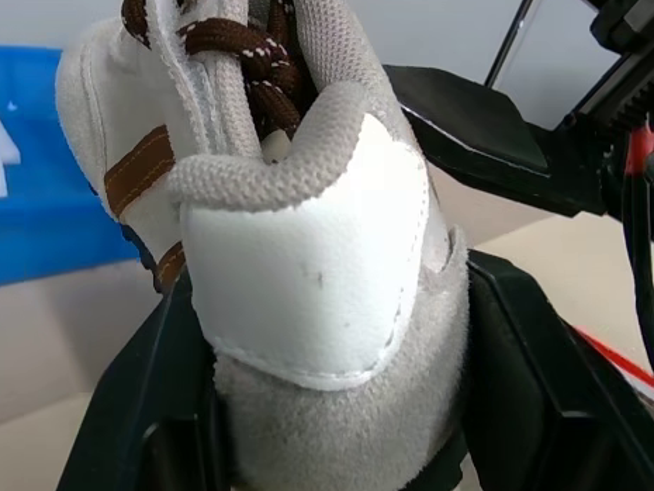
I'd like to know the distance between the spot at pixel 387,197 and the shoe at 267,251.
approx 0.015m
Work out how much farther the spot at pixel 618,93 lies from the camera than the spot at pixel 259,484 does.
Looks like 0.078m.
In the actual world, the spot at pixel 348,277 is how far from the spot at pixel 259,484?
Just about 0.030m.
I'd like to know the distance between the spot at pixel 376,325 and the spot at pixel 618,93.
0.121m or so.
